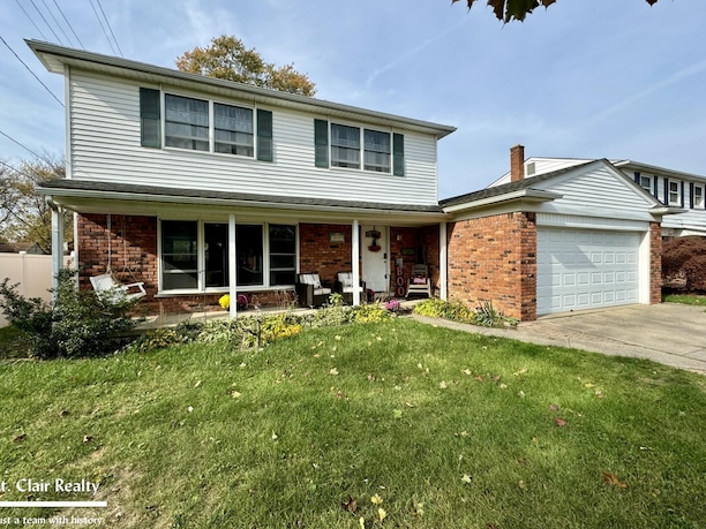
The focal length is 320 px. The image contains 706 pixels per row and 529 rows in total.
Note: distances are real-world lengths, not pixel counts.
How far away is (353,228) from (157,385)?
222 inches

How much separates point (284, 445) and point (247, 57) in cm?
2181

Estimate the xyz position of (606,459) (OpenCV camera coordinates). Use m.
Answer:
(2.08, 1.60, 2.70)

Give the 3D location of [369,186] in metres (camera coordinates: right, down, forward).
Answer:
(0.48, -2.34, 9.62)

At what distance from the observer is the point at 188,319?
22.7 ft

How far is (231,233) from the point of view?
23.7ft

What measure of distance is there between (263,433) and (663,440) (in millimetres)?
3644

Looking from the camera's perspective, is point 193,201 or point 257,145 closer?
point 193,201

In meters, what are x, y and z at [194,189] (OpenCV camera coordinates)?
(-3.82, -1.81, 7.68)

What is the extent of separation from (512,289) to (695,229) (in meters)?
18.3

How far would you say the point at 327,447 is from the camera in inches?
114

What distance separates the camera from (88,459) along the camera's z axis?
9.22ft

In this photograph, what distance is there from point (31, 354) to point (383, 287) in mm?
8466

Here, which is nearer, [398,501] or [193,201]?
[398,501]

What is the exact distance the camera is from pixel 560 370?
456 cm

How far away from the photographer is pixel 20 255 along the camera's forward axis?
809 cm

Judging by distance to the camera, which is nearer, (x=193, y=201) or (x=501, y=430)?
(x=501, y=430)

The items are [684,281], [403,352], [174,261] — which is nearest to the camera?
[403,352]

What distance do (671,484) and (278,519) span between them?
2835 millimetres

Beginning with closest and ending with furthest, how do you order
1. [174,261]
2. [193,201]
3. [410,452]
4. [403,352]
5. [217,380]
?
1. [410,452]
2. [217,380]
3. [403,352]
4. [193,201]
5. [174,261]

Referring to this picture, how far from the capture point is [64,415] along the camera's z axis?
11.6 feet

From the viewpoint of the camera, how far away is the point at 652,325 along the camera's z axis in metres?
7.37

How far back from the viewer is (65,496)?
7.86ft
